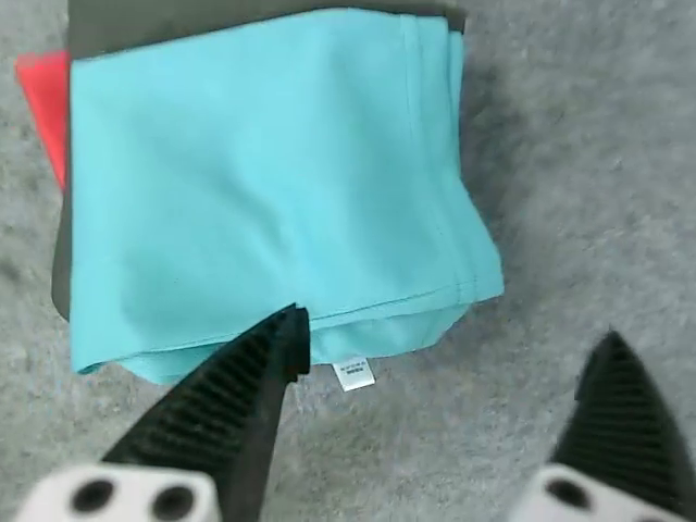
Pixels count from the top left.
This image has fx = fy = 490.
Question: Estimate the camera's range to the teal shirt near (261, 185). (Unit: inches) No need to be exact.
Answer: 8 inches

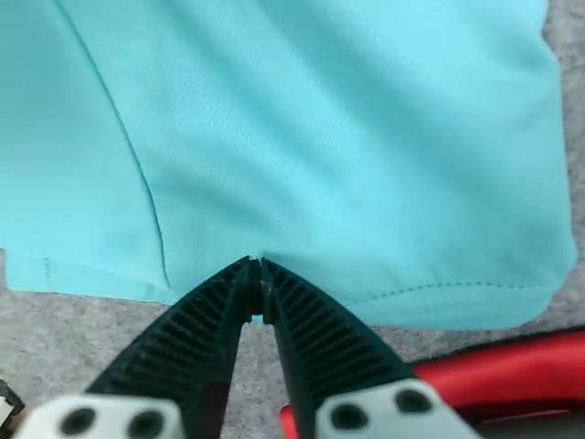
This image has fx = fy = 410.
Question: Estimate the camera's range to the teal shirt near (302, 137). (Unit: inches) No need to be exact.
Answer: 5 inches

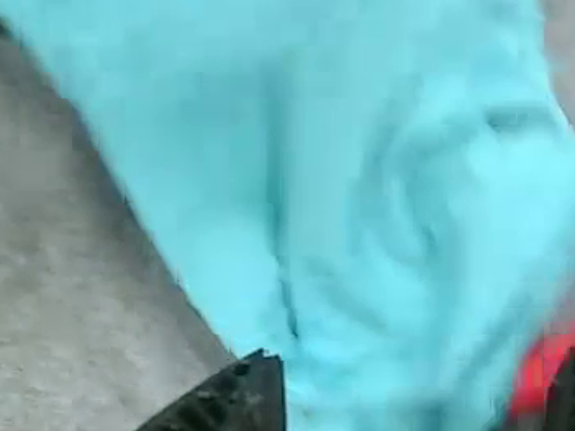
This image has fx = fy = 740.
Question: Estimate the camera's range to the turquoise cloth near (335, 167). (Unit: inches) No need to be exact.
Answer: 10 inches

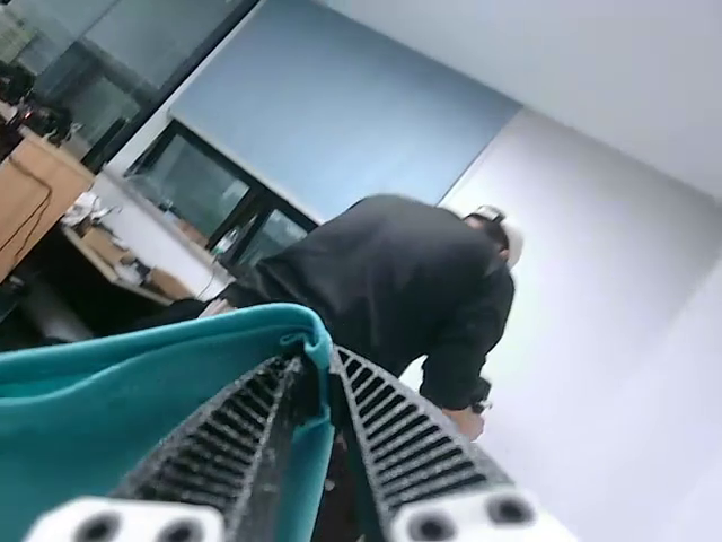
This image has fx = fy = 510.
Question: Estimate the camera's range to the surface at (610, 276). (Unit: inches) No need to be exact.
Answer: 77 inches

